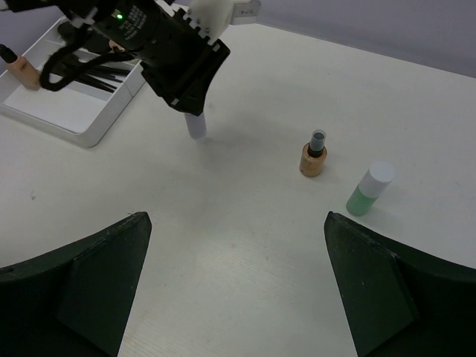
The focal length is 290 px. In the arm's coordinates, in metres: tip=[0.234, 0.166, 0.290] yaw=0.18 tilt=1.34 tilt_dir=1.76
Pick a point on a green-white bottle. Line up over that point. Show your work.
Green-white bottle: at (369, 189)
Going straight down, the gripper lands at: (255, 290)
Offset right in the image ≈ 0.150 m
Offset up in the image ≈ 0.107 m
Image right, in the arm's axes = (cos(yaw), sin(yaw)) = (cos(0.18), sin(0.18)) = (0.984, 0.179)
Image up, in the arm's axes = (-sin(yaw), cos(yaw)) = (-0.179, 0.984)
Move = offset right · image right + offset up · image up = 0.150 · (0.984, 0.179) + 0.107 · (-0.179, 0.984) = (0.128, 0.132) m
Target = tip + move = (0.234, 0.166) + (0.128, 0.132) = (0.362, 0.298) m
Distance to move = √(0.128² + 0.132²) = 0.184 m
Lined up before the move (within 0.02 m)? 0.184 ≥ 0.02, so no
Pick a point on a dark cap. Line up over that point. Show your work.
Dark cap: at (312, 154)
Going straight down, the gripper lands at: (255, 290)
Offset right in the image ≈ 0.092 m
Offset up in the image ≈ 0.179 m
Image right, in the arm's axes = (cos(yaw), sin(yaw)) = (cos(0.18), sin(0.18)) = (0.984, 0.179)
Image up, in the arm's axes = (-sin(yaw), cos(yaw)) = (-0.179, 0.984)
Move = offset right · image right + offset up · image up = 0.092 · (0.984, 0.179) + 0.179 · (-0.179, 0.984) = (0.058, 0.193) m
Target = tip + move = (0.234, 0.166) + (0.058, 0.193) = (0.292, 0.359) m
Distance to move = √(0.058² + 0.193²) = 0.202 m
Lined up before the move (within 0.02 m)? 0.202 ≥ 0.02, so no
